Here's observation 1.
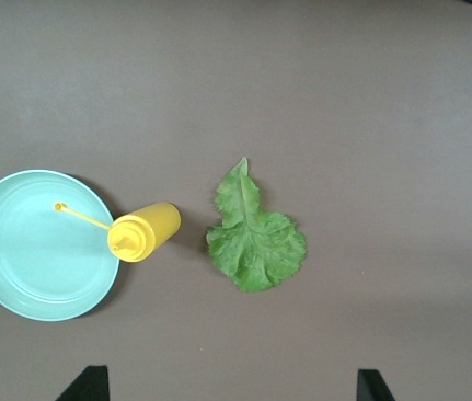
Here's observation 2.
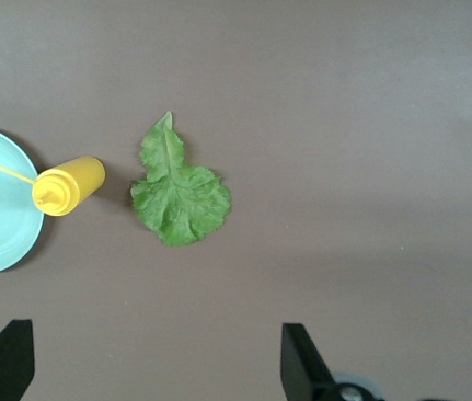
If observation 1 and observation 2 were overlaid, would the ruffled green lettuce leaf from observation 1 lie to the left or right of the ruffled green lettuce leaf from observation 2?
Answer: right
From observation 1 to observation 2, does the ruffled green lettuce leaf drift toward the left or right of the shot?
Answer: left
